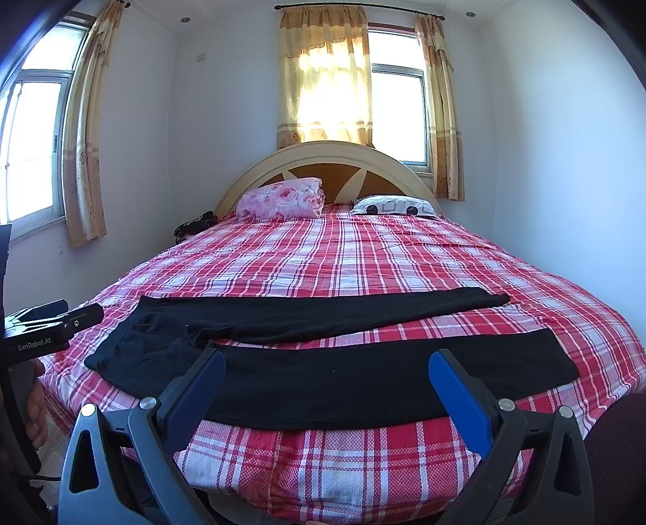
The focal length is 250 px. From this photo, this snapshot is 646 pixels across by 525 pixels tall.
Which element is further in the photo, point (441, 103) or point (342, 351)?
point (441, 103)

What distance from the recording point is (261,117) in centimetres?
167.9

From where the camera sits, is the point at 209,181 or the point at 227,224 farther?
the point at 209,181

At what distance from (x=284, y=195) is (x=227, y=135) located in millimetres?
932

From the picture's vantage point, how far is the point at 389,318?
406 millimetres

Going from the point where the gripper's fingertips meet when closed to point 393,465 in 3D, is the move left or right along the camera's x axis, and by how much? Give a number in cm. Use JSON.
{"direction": "right", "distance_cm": 6.6}

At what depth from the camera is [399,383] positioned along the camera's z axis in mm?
277

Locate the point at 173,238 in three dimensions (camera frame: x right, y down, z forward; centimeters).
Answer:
(-138.0, -37.0, 191.8)

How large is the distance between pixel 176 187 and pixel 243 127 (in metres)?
0.820

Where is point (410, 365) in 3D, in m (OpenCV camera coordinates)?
(0.112, 0.114, 0.302)

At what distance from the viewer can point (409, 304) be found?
46.7cm

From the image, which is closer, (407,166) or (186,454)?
(186,454)

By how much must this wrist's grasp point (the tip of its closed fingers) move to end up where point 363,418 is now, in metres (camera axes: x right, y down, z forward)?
(0.039, 0.114, 0.108)

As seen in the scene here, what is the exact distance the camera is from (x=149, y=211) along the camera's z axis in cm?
159.6

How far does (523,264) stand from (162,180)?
8.184ft

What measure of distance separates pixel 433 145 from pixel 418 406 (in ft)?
6.765

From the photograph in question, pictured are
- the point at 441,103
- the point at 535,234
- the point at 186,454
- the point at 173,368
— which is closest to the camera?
the point at 186,454

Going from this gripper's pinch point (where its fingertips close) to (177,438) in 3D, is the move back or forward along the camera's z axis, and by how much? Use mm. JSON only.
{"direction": "back", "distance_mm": 67}

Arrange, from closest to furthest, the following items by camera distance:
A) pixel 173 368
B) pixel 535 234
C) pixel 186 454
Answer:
pixel 186 454, pixel 173 368, pixel 535 234

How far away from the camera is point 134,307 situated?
48.8cm

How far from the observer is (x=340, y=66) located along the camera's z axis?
148.7 cm

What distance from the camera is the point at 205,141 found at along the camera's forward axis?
171.8 centimetres

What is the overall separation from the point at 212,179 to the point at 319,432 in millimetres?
2192

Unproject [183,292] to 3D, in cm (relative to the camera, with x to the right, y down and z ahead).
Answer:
(-37.1, 3.3, 57.4)

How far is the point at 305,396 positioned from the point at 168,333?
1.006ft

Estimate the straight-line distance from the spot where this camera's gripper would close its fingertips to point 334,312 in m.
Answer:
0.329

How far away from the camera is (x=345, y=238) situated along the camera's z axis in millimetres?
1021
